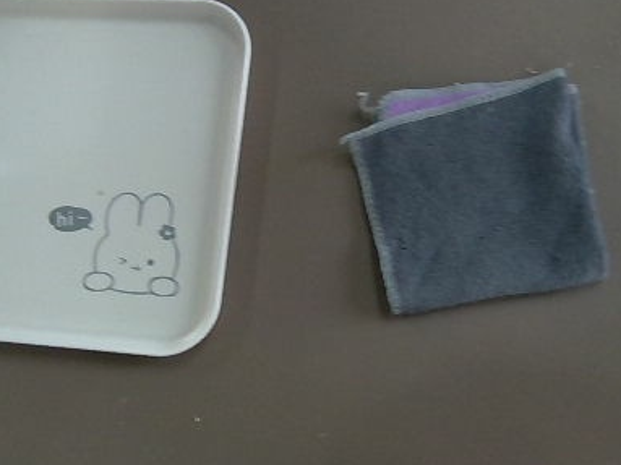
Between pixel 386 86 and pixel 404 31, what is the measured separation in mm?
36

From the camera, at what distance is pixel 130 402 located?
0.441 metres

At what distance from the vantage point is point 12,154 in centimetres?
47.7

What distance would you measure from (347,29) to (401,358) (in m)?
0.203

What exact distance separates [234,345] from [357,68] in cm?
18.4

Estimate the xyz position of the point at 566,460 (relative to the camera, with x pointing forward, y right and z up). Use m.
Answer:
(0.409, 0.141, -0.126)

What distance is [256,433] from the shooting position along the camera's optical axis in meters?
0.430

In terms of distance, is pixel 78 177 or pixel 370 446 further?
pixel 78 177

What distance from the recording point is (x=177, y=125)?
1.536 ft

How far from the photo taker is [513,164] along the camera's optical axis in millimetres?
433

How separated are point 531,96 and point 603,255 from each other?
99mm

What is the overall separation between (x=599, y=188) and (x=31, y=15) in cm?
36.9

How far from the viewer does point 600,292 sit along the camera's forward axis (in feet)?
1.392

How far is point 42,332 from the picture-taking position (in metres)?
0.451

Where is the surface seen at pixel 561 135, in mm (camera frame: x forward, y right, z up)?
(427, 141, 54)

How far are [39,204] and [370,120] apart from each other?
0.212m

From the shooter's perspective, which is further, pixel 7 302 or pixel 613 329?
pixel 7 302

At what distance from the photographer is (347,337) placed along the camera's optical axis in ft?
1.427

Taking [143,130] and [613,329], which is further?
[143,130]

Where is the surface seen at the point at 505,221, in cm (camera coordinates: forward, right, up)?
(42.7, 11.0, 0.6)

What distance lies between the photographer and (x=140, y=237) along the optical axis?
1.503 ft
